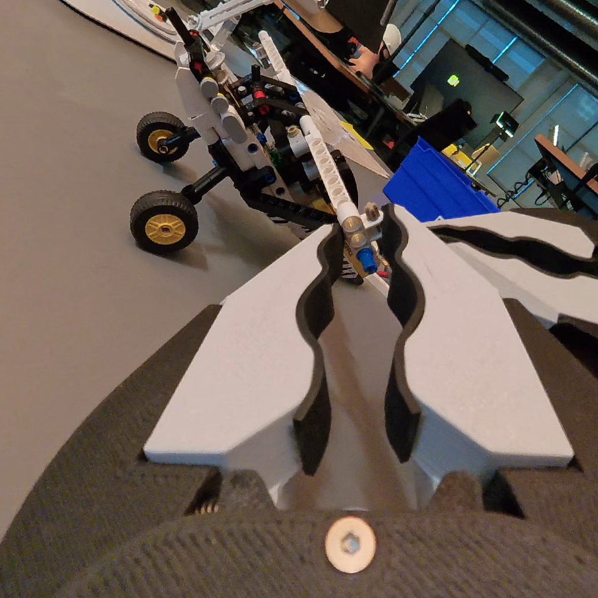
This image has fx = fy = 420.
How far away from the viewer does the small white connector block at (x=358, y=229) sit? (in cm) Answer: 13.8
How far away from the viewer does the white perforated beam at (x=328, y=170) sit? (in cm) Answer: 16.7
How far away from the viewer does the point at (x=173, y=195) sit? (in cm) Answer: 20.8
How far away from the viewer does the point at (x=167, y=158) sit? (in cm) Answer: 28.1
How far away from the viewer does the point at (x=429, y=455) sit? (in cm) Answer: 7.1
